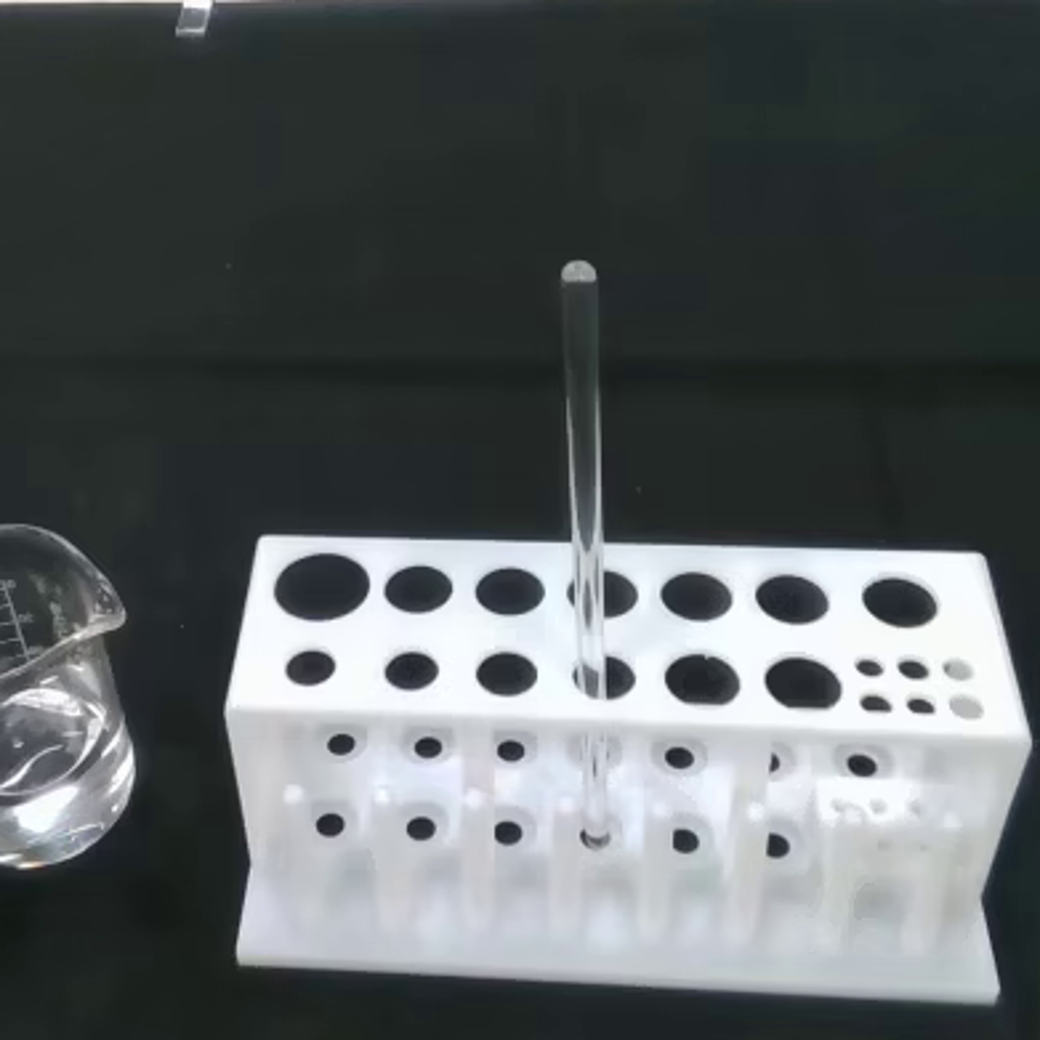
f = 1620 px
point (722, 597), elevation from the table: 8.2 centimetres
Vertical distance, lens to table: 46.9 centimetres
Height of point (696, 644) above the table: 9.0 centimetres
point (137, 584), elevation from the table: 0.0 centimetres
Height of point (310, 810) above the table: 5.2 centimetres
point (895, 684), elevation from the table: 8.9 centimetres
